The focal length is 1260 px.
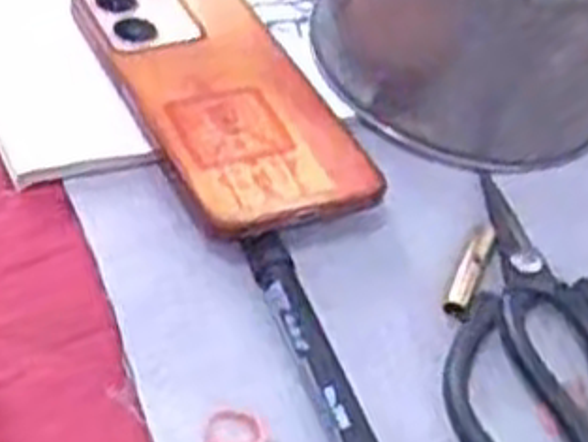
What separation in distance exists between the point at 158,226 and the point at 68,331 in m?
0.058

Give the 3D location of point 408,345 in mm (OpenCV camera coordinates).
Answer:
(40, 44, 467)

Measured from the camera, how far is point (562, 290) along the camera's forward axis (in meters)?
0.492

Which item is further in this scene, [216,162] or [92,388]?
[216,162]

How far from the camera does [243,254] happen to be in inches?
18.54

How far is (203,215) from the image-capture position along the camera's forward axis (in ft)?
1.561

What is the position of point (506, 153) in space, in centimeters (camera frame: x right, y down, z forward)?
(8.8, -2.9, 54.2)

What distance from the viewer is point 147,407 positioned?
0.435 metres

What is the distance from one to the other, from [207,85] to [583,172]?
0.533 feet

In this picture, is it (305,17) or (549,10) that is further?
(305,17)

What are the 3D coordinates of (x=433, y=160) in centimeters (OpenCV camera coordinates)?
(5.8, -2.6, 54.1)

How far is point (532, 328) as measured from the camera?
0.480 meters

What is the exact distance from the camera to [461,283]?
491mm

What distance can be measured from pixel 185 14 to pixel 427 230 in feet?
0.458

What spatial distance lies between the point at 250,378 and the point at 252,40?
152mm

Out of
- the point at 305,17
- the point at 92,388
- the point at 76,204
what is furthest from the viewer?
the point at 305,17

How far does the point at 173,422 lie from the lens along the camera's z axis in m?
0.434

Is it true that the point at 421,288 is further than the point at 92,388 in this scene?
Yes

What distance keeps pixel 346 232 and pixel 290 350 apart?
0.195ft

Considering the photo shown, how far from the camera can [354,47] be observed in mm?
542

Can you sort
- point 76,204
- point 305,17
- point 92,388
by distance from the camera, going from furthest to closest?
1. point 305,17
2. point 76,204
3. point 92,388

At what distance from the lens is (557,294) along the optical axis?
49.0 cm
